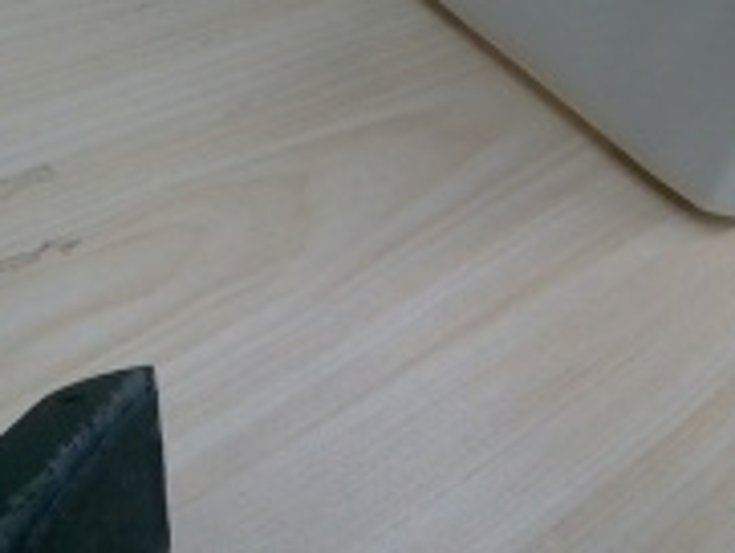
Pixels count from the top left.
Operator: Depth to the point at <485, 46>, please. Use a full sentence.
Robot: In this image, the depth of the point at <485, 46> is roughly 274 millimeters.
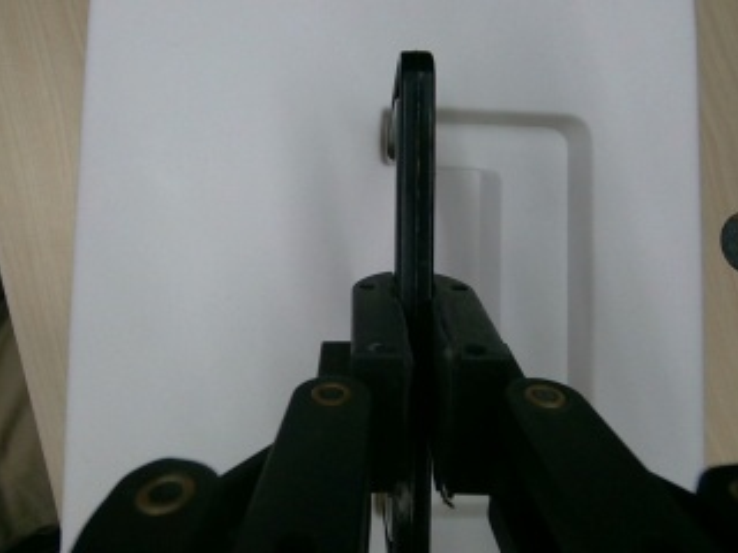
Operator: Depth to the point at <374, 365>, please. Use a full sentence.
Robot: In this image, the depth of the point at <374, 365> is roughly 77 millimeters.
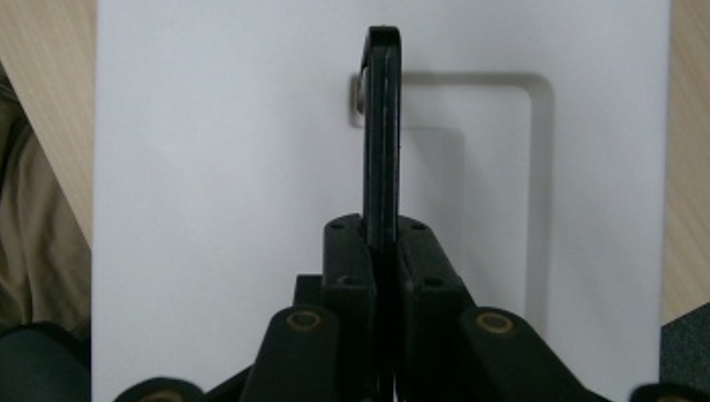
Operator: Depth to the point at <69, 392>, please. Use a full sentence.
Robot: In this image, the depth of the point at <69, 392> is roughly 251 millimeters.
